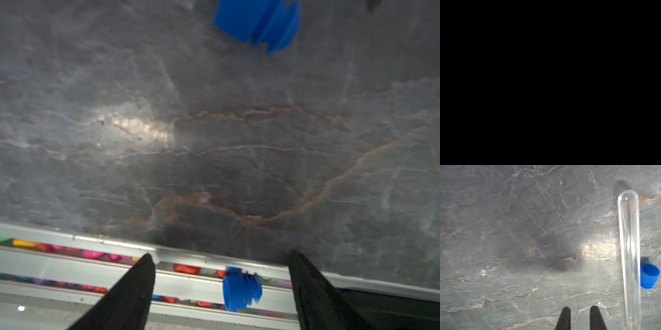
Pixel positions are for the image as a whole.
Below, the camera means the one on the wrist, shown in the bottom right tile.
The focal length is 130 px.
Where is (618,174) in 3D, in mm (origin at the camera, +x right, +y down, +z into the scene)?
(45, -46, 77)

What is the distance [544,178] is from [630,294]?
0.414 feet

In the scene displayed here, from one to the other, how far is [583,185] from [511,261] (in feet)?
0.255

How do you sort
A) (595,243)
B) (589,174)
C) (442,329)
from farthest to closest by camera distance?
1. (442,329)
2. (595,243)
3. (589,174)

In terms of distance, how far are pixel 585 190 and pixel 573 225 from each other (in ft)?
0.083

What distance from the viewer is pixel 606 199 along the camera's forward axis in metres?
0.085

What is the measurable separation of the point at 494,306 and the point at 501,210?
0.088 meters

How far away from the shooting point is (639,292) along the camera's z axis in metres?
0.116

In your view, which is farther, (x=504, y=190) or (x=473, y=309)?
(x=473, y=309)

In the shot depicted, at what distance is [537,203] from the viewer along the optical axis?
9.1 centimetres

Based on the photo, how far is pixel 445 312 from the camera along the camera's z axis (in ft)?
0.468

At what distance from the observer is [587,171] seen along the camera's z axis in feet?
0.260

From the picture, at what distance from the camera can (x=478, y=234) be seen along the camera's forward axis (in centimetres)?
10.5

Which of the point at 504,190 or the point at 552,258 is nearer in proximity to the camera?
the point at 504,190

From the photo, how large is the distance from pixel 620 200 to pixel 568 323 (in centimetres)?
8.3

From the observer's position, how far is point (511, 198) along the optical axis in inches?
3.60

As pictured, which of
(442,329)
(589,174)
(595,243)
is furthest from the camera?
(442,329)

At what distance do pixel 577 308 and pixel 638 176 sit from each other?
124mm

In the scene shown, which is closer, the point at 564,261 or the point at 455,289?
the point at 564,261

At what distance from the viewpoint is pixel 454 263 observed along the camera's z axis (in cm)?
11.8

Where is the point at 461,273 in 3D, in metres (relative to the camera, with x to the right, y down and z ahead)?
(-0.069, 0.019, 0.122)

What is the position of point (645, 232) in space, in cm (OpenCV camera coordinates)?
(7.7, -1.1, 9.3)

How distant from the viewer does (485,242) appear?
0.354 feet
